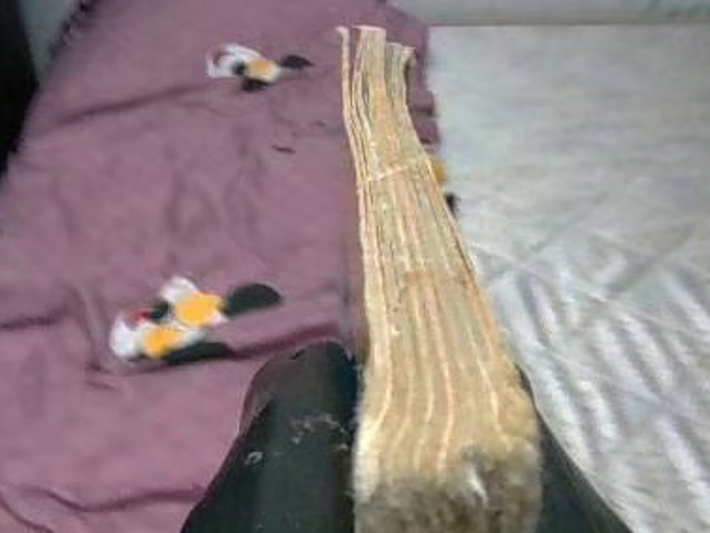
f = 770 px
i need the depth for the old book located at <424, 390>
2.5 inches
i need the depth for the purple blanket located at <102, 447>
20.6 inches
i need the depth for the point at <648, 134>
37.8 inches
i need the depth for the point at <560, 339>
25.5 inches
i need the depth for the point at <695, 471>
21.1 inches
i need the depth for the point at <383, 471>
2.2 inches
